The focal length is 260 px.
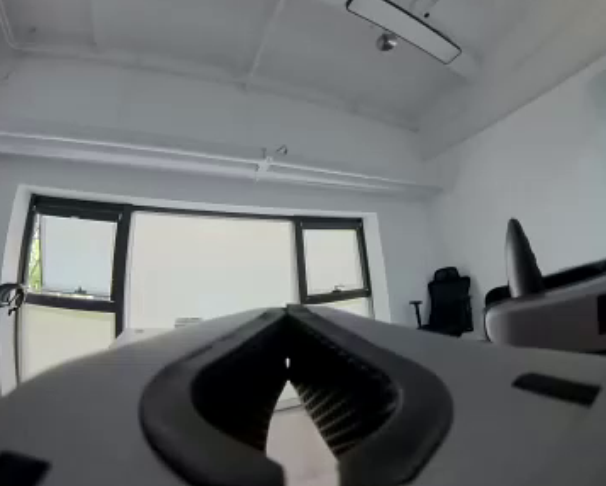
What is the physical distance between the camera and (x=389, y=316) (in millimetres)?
2804

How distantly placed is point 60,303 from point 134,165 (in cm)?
133.3

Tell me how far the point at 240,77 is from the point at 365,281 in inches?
106.61

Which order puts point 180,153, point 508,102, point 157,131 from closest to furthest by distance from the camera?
point 180,153 < point 157,131 < point 508,102

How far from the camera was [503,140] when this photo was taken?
2.453m

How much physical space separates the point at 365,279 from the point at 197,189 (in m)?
2.136

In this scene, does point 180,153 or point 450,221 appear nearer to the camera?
point 180,153

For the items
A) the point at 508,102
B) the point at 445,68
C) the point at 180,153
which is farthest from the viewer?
the point at 445,68

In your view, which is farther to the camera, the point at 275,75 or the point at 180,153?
the point at 275,75

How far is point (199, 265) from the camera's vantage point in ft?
7.530

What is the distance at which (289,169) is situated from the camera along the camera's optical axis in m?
2.117

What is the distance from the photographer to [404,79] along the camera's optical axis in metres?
2.671

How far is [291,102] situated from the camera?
8.310 ft

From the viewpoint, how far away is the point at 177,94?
1.934 m

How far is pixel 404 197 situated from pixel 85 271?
3.692 meters

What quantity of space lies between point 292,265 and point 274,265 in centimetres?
20.1

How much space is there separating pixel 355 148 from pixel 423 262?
168.6 centimetres

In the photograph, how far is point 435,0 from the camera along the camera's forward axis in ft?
5.220

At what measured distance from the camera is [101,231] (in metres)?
1.959

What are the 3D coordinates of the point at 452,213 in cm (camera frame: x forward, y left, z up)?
(313.9, -195.9, 32.2)

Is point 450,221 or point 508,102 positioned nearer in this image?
point 508,102

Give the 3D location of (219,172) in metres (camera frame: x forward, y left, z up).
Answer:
(2.041, 0.709, 0.585)

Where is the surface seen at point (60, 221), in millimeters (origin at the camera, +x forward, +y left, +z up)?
(1774, 2190, 76)
